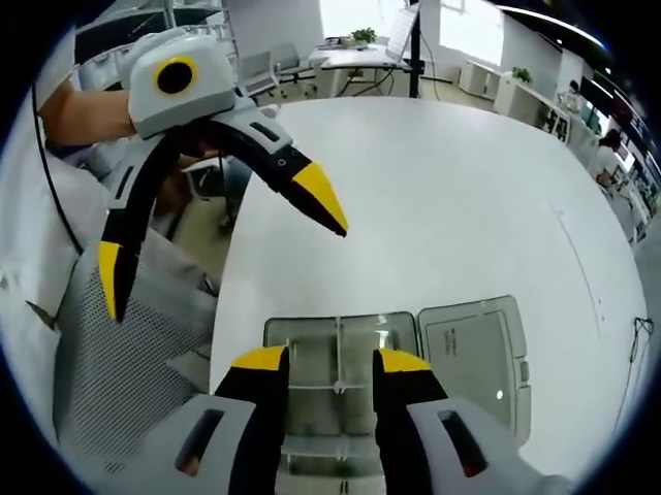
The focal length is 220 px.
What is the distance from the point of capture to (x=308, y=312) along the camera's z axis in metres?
0.210

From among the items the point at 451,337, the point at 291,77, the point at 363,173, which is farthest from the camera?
the point at 291,77

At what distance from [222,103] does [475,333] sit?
0.275 meters

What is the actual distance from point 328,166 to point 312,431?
352mm

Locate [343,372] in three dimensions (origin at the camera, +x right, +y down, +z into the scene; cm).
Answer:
(1.1, 10.8, 17.4)

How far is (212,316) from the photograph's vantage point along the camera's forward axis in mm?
219

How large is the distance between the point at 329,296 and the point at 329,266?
3.5cm

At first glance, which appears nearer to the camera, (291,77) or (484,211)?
(484,211)

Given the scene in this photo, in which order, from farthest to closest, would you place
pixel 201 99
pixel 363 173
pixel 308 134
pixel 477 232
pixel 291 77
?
pixel 291 77 > pixel 308 134 > pixel 363 173 > pixel 477 232 > pixel 201 99

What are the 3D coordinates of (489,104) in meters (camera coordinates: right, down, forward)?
(2.928, -2.742, 2.538)

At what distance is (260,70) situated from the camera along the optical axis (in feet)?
5.847

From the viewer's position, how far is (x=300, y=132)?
415mm

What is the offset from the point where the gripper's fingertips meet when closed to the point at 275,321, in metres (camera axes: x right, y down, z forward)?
(-0.047, -0.008, 0.034)

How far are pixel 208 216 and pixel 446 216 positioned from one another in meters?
1.477

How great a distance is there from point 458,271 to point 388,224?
0.101m

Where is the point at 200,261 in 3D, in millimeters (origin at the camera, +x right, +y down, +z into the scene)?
(-788, 57, 1154)

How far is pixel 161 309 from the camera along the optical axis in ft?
0.547

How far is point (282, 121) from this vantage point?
0.465 m

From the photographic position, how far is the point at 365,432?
14.0cm

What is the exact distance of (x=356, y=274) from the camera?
0.228 metres

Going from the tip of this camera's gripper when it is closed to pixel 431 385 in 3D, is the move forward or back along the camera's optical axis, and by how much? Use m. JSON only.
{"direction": "back", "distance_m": 0.055}

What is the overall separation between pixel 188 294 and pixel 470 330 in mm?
283

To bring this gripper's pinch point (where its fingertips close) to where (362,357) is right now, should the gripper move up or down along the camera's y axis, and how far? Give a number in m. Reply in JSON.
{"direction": "down", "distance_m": 0.034}

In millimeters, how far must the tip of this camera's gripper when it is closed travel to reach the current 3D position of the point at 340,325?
41

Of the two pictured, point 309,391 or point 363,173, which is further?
point 363,173

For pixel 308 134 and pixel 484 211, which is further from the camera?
pixel 308 134

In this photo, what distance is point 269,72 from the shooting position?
186.5 cm
